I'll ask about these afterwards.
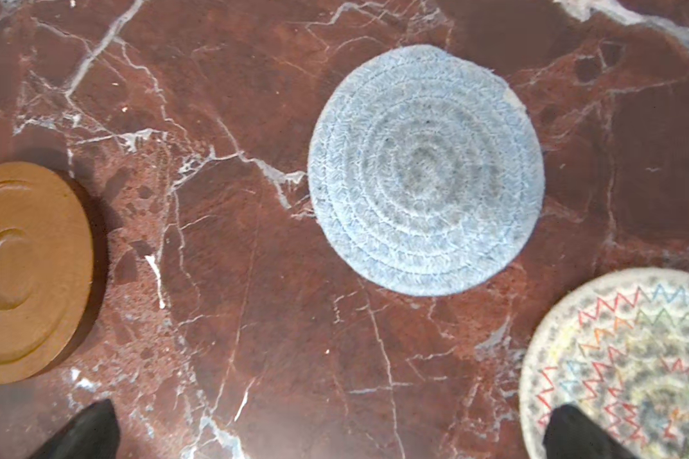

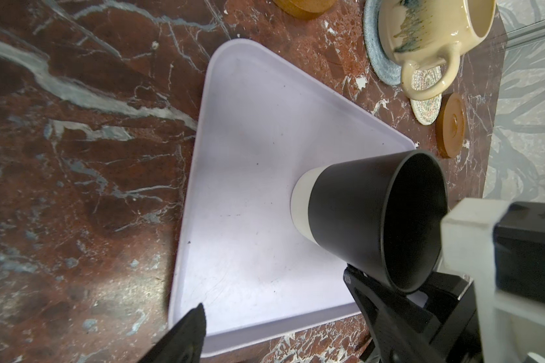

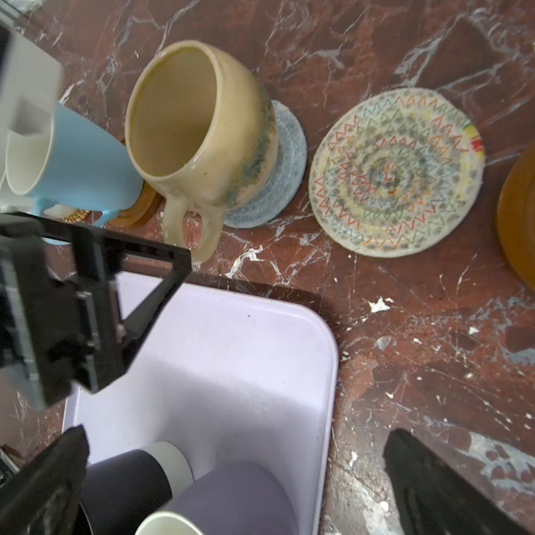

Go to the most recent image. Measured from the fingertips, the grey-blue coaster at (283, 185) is 19.4 centimetres away.
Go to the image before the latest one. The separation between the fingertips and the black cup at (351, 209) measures 7.8 centimetres.
